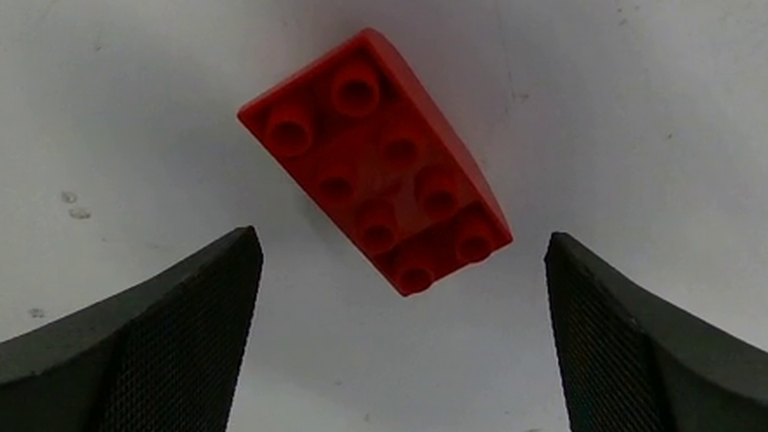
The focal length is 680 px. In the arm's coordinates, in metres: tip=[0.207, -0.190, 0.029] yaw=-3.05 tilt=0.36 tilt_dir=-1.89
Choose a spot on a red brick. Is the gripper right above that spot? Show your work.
Red brick: at (378, 162)
Spot straight below the gripper: (396, 230)
Offset right in the picture: about -0.003 m
Offset up in the picture: about 0.017 m
Picture right, in the arm's axes = (cos(yaw), sin(yaw)) = (cos(-3.05), sin(-3.05)) = (-0.996, -0.091)
Picture up, in the arm's axes = (-sin(yaw), cos(yaw)) = (0.091, -0.996)
Move = offset right * picture right + offset up * picture up = -0.003 * (-0.996, -0.091) + 0.017 * (0.091, -0.996) = (0.005, -0.017) m
Target = tip + move = (0.207, -0.190) + (0.005, -0.017) = (0.212, -0.207) m
Length of the move = sqrt(0.005^2 + (-0.017)^2) = 0.018 m
Lined up (within 0.02 m)? 0.018 < 0.02, so yes
